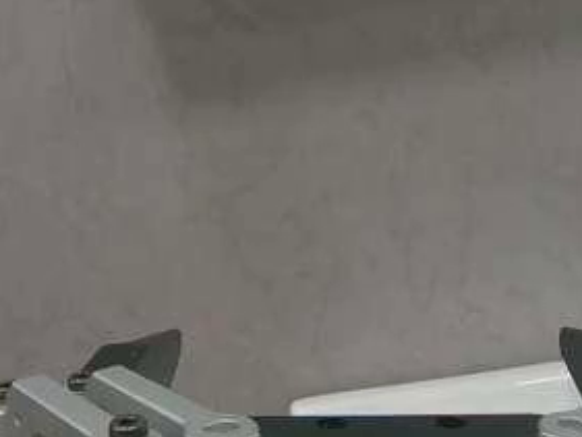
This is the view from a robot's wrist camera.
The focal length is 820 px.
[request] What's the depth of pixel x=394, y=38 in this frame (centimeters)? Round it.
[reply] 59cm
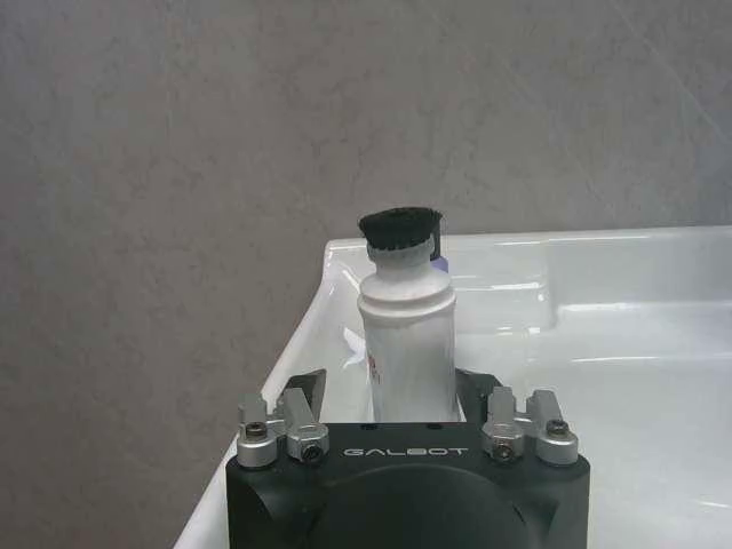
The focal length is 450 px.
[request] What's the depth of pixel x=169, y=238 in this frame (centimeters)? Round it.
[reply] 48cm
